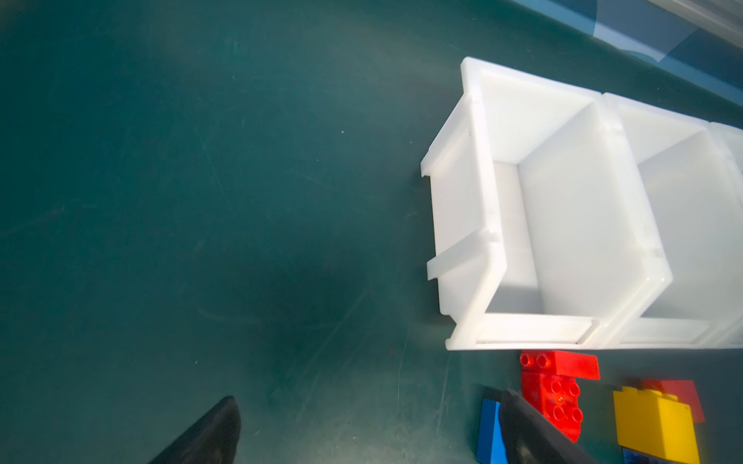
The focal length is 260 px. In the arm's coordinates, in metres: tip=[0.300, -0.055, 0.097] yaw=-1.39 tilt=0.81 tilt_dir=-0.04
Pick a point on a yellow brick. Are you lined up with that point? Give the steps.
Yellow brick: pixel (654, 419)
Spot straight below the gripper: (335, 372)
Error right in the picture ≈ 0.239 m
Error up in the picture ≈ -0.036 m
Picture right, in the arm's axes = (cos(yaw), sin(yaw)) = (cos(-1.39), sin(-1.39)) = (0.180, -0.984)
Picture up, in the arm's axes = (-sin(yaw), cos(yaw)) = (0.984, 0.180)
Move = error right × picture right + error up × picture up = 0.239 × (0.180, -0.984) + (-0.036) × (0.984, 0.180) = (0.008, -0.242) m
Goal = tip + move = (0.300, -0.055) + (0.008, -0.242) = (0.308, -0.297) m
Distance to move = √(0.008² + (-0.242)²) = 0.242 m
Lined up (within 0.02 m)? 0.242 ≥ 0.02, so no
